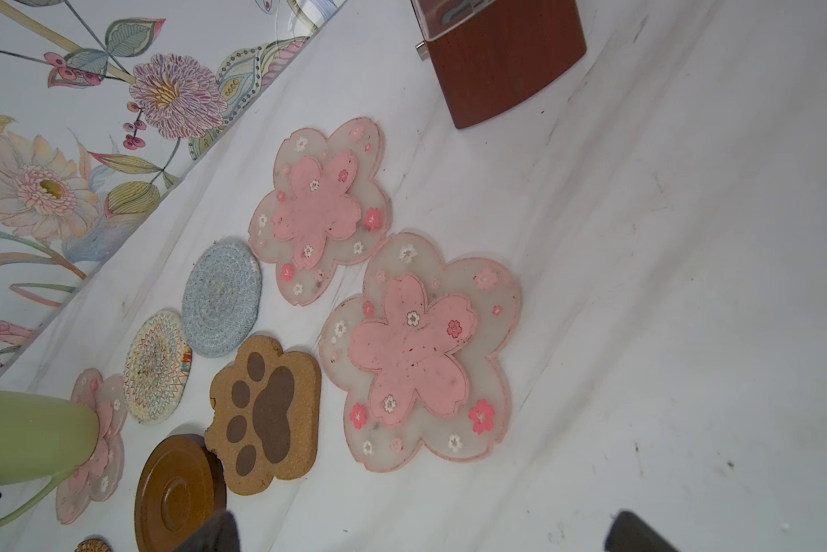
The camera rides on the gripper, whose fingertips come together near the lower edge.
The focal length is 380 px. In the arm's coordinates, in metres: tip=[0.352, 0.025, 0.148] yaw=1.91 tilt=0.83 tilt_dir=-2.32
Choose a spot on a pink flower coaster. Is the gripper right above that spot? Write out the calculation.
Pink flower coaster: pixel (413, 340)
Going straight down, the gripper lands at: (524, 471)
Offset right in the image ≈ -0.069 m
Offset up in the image ≈ 0.076 m
Image right, in the arm's axes = (cos(yaw), sin(yaw)) = (cos(1.91), sin(1.91)) = (-0.333, 0.943)
Image up, in the arm's axes = (-sin(yaw), cos(yaw)) = (-0.943, -0.333)
Move = offset right * image right + offset up * image up = -0.069 * (-0.333, 0.943) + 0.076 * (-0.943, -0.333) = (-0.049, -0.090) m
Goal = tip + move = (0.352, 0.025) + (-0.049, -0.090) = (0.303, -0.065) m
Distance to move = sqrt((-0.049)^2 + (-0.090)^2) = 0.102 m
Lined up (within 0.02 m)? 0.102 >= 0.02, so no
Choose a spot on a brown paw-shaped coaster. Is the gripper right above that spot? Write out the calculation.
Brown paw-shaped coaster: pixel (267, 389)
Going straight down, the gripper lands at: (524, 471)
Offset right in the image ≈ -0.197 m
Offset up in the image ≈ 0.051 m
Image right, in the arm's axes = (cos(yaw), sin(yaw)) = (cos(1.91), sin(1.91)) = (-0.333, 0.943)
Image up, in the arm's axes = (-sin(yaw), cos(yaw)) = (-0.943, -0.333)
Move = offset right * image right + offset up * image up = -0.197 * (-0.333, 0.943) + 0.051 * (-0.943, -0.333) = (0.018, -0.203) m
Goal = tip + move = (0.352, 0.025) + (0.018, -0.203) = (0.370, -0.178) m
Distance to move = sqrt(0.018^2 + (-0.203)^2) = 0.204 m
Lined up (within 0.02 m)? 0.204 >= 0.02, so no
